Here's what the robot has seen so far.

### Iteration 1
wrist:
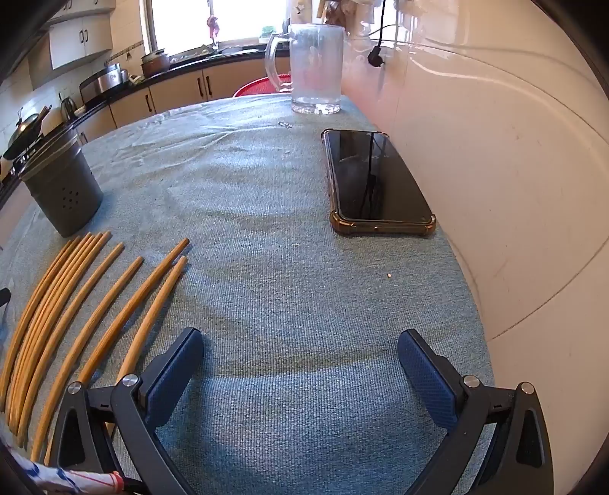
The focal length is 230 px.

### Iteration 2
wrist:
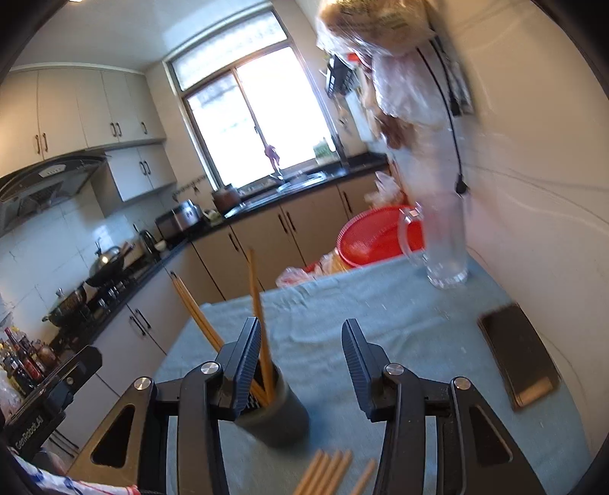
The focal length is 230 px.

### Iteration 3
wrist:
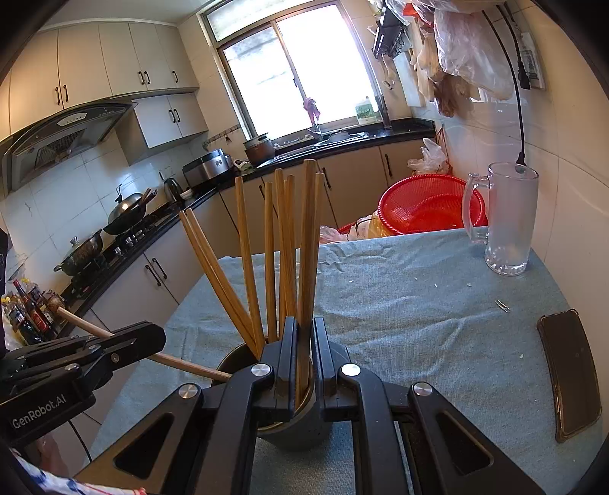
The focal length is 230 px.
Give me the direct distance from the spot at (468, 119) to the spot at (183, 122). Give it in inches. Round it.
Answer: 74
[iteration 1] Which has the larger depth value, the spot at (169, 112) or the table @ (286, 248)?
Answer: spot at (169, 112)
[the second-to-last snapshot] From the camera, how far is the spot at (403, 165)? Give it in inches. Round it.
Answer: 37
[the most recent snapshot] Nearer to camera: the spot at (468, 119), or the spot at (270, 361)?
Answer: spot at (270, 361)
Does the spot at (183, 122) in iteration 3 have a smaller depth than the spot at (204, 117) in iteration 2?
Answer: yes
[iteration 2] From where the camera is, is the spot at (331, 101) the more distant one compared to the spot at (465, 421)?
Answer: yes
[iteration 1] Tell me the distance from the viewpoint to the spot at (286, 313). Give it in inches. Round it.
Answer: 5
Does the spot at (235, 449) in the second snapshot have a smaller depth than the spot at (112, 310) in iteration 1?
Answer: no
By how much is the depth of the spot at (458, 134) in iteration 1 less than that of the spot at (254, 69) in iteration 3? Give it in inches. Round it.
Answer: 48
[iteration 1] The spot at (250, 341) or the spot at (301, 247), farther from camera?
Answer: spot at (301, 247)
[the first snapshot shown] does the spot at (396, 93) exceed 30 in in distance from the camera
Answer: no
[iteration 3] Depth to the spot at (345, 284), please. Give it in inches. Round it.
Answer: 14
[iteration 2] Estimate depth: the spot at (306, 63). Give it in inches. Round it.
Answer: 52
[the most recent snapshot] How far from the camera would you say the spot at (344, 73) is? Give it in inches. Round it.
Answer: 51
